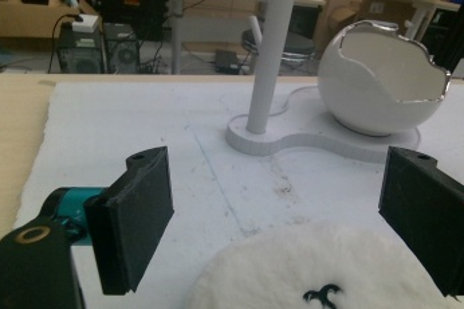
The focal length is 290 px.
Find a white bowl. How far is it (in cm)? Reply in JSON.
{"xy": [389, 70], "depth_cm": 35.7}
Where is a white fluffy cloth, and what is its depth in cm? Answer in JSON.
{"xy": [284, 262], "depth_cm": 18.5}
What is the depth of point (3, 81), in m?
0.34
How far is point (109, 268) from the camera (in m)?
0.07
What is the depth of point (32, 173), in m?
0.21
